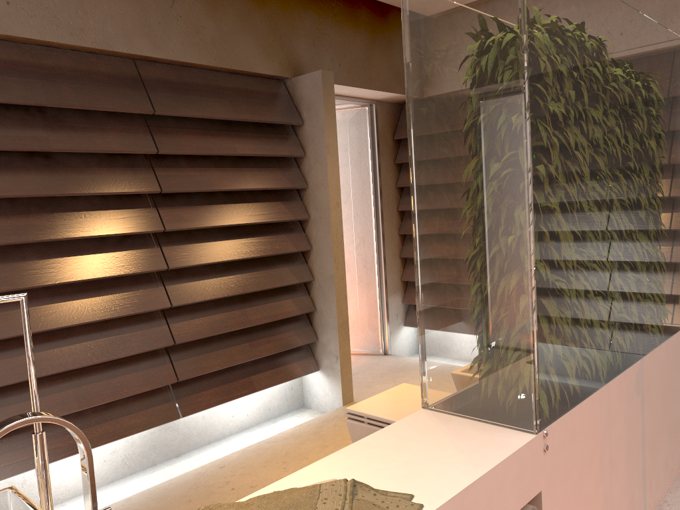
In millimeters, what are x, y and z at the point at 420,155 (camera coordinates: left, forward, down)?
(-221, 1629, -275)

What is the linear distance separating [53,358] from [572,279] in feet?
6.96

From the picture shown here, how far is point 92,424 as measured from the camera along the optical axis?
269 cm

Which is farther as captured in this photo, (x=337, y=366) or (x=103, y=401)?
(x=337, y=366)

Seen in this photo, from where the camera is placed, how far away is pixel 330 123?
3.46 m

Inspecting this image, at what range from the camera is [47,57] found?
260 cm

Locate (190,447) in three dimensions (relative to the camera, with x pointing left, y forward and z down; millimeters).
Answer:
(813, 3210, 1048)

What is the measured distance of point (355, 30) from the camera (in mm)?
3984

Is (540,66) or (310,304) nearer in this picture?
(540,66)

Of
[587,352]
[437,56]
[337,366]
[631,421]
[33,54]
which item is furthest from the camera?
[337,366]

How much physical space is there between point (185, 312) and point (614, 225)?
6.86 ft

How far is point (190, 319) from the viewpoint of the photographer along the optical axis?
3.05 m

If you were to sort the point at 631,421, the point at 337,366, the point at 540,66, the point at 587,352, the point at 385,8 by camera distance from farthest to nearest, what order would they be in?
the point at 385,8 > the point at 337,366 > the point at 631,421 > the point at 587,352 > the point at 540,66

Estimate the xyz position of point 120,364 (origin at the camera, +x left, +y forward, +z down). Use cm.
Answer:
(105, 281, 52)

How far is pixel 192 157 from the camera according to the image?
10.2 ft

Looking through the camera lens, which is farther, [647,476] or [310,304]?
[310,304]

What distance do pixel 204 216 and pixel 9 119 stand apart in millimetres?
985

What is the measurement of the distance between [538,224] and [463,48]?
1.60ft

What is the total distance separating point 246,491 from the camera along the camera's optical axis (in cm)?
257

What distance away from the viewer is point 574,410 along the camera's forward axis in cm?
165

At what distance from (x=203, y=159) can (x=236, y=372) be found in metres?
1.18

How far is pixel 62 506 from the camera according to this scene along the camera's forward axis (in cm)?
268

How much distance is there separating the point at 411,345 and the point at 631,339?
2.99 meters
